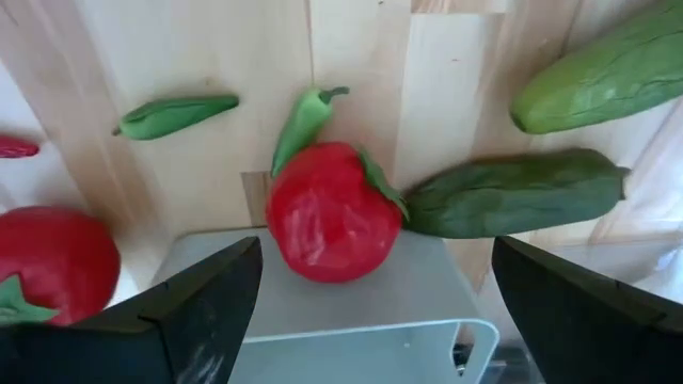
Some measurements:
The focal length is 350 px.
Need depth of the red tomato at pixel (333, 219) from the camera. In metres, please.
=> 0.144 m
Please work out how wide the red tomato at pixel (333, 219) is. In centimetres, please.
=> 4.9 cm
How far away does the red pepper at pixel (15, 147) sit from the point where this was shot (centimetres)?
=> 16.5 cm
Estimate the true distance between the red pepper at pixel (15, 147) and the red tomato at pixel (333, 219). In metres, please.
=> 0.159 m
